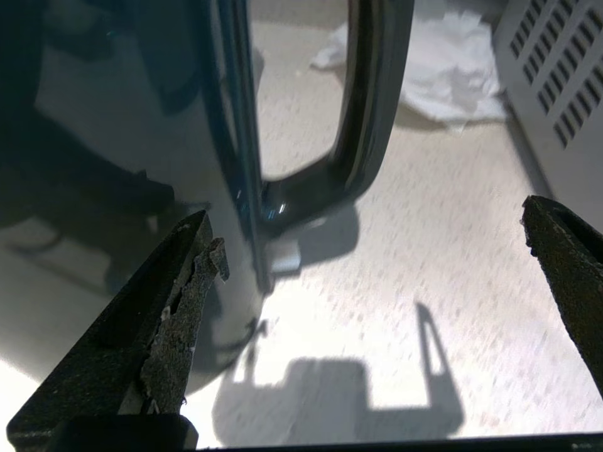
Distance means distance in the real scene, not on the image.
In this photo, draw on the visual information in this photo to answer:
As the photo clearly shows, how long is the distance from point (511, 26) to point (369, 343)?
12.82 inches

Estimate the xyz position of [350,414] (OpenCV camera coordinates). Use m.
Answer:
(0.026, 0.100, 0.212)

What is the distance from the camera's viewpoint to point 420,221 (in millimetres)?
304

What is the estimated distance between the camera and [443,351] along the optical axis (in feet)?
0.781

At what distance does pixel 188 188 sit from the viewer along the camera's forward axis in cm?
12.9

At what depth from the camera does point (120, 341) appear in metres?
0.078

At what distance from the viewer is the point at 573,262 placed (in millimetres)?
87

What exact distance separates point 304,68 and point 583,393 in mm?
347

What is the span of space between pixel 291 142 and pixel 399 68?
0.203m

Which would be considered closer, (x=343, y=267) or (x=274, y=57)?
(x=343, y=267)

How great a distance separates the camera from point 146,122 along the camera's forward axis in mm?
105

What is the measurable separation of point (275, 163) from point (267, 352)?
0.489 feet

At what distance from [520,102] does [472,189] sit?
10.0 centimetres

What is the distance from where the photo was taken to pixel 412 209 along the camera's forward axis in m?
0.312

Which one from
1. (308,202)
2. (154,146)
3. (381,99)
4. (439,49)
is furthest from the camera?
(439,49)

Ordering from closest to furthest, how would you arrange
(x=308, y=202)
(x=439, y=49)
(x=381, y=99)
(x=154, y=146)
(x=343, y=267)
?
(x=154, y=146) < (x=381, y=99) < (x=308, y=202) < (x=343, y=267) < (x=439, y=49)

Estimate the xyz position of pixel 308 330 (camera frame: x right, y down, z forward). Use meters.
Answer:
(0.004, 0.063, 0.245)

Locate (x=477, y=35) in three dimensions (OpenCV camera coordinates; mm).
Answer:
(178, -194, 392)

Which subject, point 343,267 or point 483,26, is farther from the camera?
point 483,26

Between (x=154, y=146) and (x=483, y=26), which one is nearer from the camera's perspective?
(x=154, y=146)

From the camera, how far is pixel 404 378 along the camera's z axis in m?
0.226

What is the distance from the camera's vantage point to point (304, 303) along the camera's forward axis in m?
0.258

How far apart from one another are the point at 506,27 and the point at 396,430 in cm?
37.4
